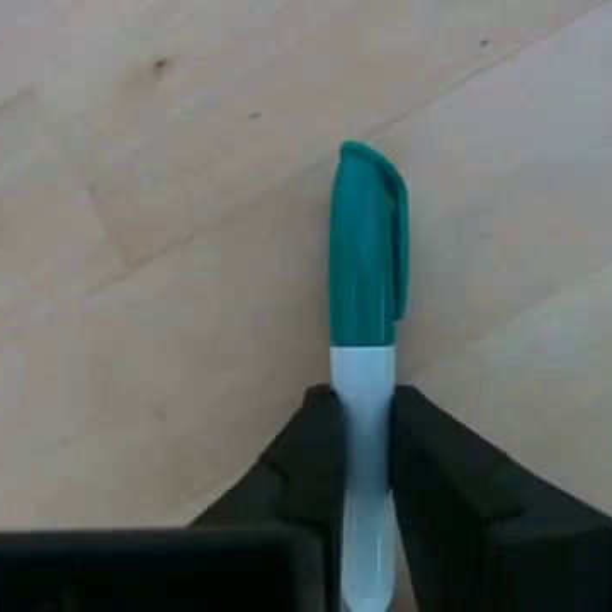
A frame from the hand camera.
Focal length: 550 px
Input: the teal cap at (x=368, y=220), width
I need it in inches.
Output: 0.6 in
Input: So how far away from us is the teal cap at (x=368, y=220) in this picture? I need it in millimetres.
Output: 96 mm
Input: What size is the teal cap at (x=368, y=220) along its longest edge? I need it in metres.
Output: 0.035 m
